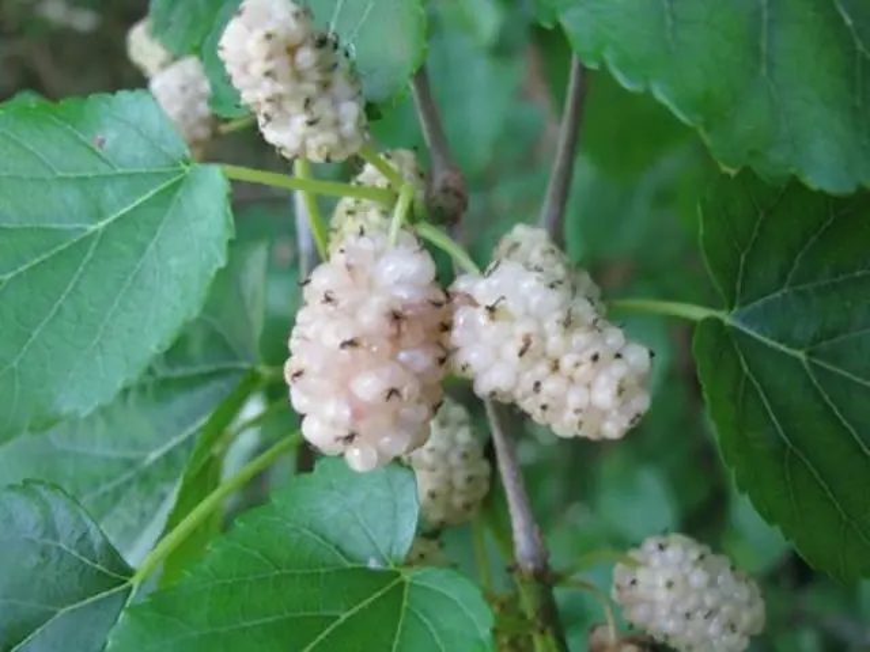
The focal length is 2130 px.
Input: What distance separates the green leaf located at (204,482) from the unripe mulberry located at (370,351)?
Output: about 2.1 in
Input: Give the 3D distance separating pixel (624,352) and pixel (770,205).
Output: about 1.4 in
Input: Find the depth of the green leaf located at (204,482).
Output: about 9.5 in
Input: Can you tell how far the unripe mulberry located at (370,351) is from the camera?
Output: about 7.6 in
